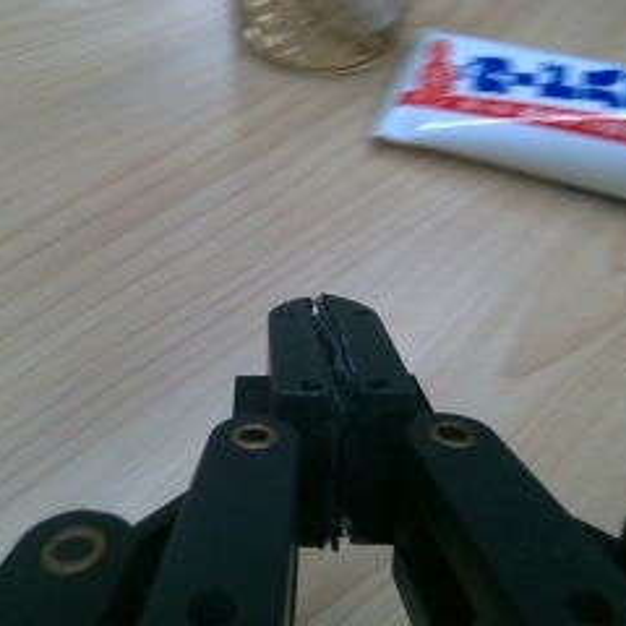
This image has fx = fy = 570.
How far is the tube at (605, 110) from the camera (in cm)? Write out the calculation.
Physical size ≈ 4.2 cm
Edges: (590, 189), (614, 64)
Size in pixels = √((614 − 590)² + (189 − 64)²) = 127 px
Distance from the camera = focal length × physical size ÷ size in pixels = 570 × 4.2 ÷ 127 = 18.9 cm
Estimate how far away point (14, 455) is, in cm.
15.2
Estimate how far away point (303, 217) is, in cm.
18.9
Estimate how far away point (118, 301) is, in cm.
17.4
